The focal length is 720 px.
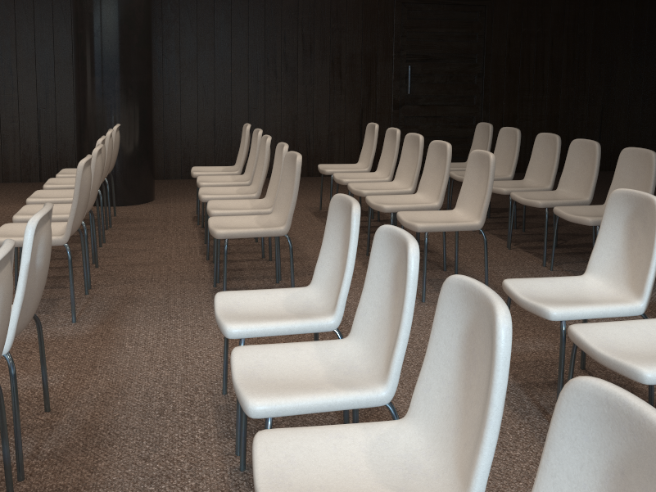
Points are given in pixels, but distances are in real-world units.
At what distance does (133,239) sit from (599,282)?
3864mm

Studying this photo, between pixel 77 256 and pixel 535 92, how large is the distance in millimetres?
6927

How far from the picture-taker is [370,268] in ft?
8.11

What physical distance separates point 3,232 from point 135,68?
341 cm

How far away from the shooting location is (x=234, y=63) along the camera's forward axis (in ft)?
29.1

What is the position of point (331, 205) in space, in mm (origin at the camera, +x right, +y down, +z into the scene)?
(13, -169, 3011)

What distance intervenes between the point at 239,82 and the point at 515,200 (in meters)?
4.61

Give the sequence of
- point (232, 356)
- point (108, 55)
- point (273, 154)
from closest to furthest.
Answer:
point (232, 356) → point (108, 55) → point (273, 154)

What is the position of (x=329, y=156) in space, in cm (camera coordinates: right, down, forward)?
(2, -118, 945)

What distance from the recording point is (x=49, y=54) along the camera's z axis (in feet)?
27.5

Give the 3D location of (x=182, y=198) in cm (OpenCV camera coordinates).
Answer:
(-159, -52, 777)

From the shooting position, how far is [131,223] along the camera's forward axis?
21.4ft

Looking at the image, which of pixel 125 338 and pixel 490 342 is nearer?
pixel 490 342

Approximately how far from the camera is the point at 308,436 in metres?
1.90

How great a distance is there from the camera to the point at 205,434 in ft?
9.40

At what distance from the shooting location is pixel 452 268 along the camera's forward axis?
5231 millimetres

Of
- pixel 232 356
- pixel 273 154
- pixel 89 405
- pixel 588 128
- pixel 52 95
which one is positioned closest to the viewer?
pixel 232 356

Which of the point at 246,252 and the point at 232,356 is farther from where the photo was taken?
the point at 246,252

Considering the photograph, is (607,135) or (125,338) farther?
(607,135)

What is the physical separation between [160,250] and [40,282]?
3.04 metres

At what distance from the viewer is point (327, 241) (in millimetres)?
3051

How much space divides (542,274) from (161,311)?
2622 mm

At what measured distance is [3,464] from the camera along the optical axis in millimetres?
2410
